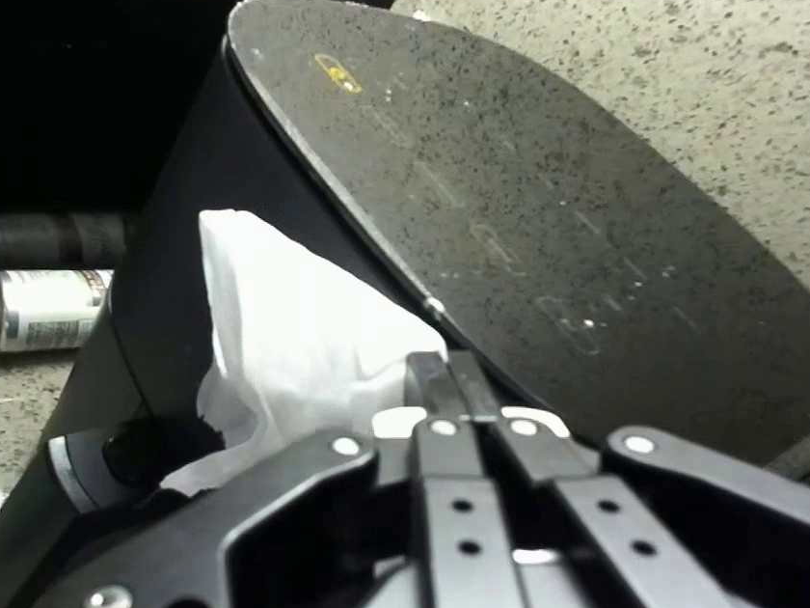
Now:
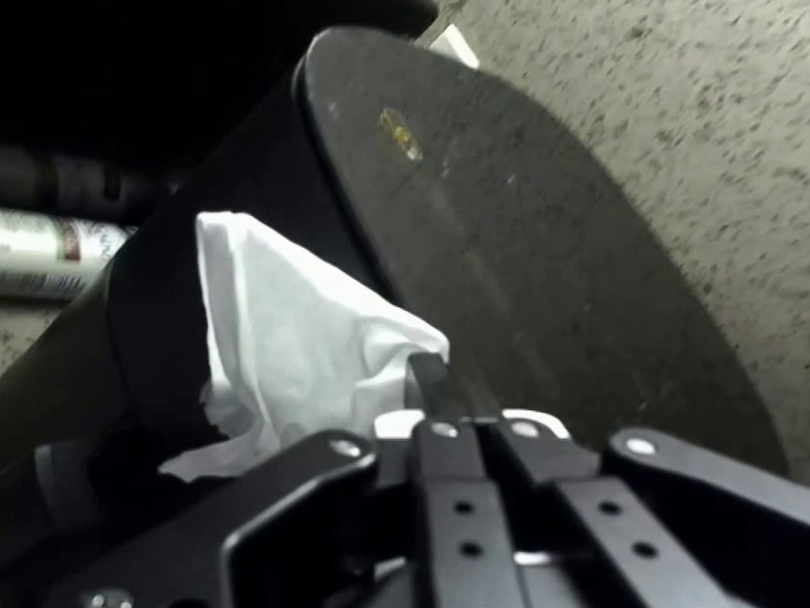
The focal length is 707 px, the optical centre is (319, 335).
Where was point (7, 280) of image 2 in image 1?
[43, 333]
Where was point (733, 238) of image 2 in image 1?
[736, 131]
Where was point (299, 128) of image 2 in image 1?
[229, 85]
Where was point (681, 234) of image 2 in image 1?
[681, 144]
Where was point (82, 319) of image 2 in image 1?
[97, 340]
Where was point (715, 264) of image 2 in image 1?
[723, 164]
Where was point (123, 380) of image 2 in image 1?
[134, 375]
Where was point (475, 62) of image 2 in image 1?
hidden
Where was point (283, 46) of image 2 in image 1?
hidden
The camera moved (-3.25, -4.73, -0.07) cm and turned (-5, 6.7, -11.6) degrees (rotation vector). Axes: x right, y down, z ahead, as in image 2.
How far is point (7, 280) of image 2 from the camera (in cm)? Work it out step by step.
In image 1: (43, 333)
Lens distortion: small
Without the rotation = (43, 333) rotated by (5, -6.7, 11.6) degrees = (-46, 202)
Shift in y = 202 − 280 = -78 px
Pixels from centre = 202 − 335 = -133 px
Depth = (focal length × move down − pixels from centre × move ahead) ÷ shift = (707 × (-4.73) − (-133) × (-0.07)) ÷ (-78) = (-3344.11 − 9.31) ÷ (-78) = -3353.42 ÷ (-78) = 43.0 cm
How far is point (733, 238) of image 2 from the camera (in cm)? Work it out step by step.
In image 1: (736, 131)
Lens distortion: small
Without the rotation = (736, 131) rotated by (5, -6.7, 11.6) degrees = (676, 155)
Shift in y = 155 − 238 = -83 px
Pixels from centre = 155 − 335 = -180 px
Depth = (focal length × move down − pixels from centre × move ahead) ÷ shift = (707 × (-4.73) − (-180) × (-0.07)) ÷ (-83) = (-3344.11 − 12.6) ÷ (-83) = -3356.71 ÷ (-83) = 40.4 cm
